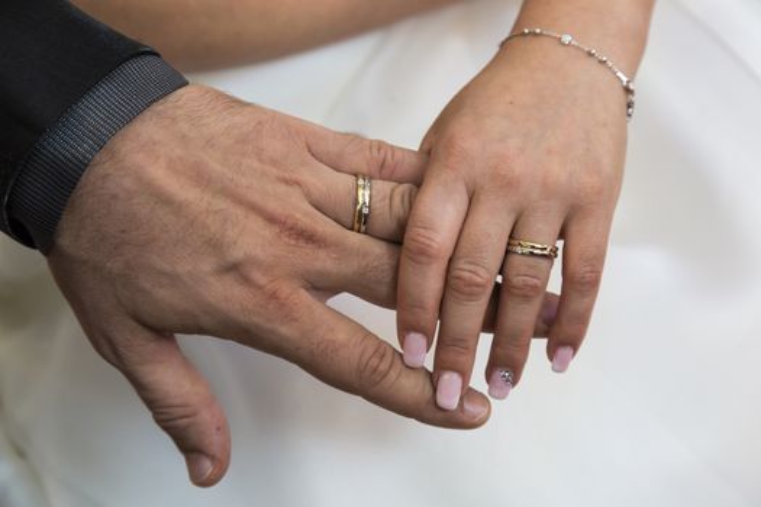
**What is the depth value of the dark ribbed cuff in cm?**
47.3 cm

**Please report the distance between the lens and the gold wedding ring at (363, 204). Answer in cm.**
50.1 cm

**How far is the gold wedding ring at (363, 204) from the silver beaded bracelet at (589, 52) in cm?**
12.7 cm

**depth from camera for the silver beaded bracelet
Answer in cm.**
54.9 cm

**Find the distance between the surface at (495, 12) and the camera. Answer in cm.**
63.7 cm

